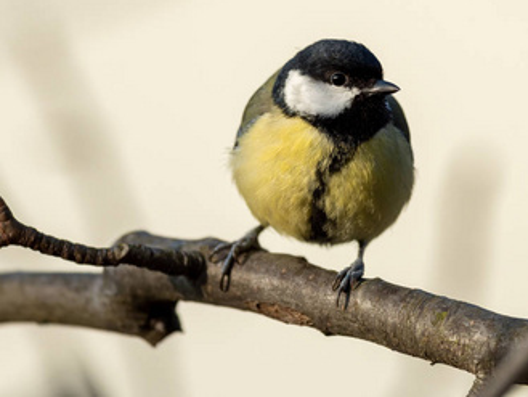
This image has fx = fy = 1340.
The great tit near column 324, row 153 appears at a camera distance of 42.7 cm.
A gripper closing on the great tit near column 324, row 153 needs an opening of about 5.7 cm.
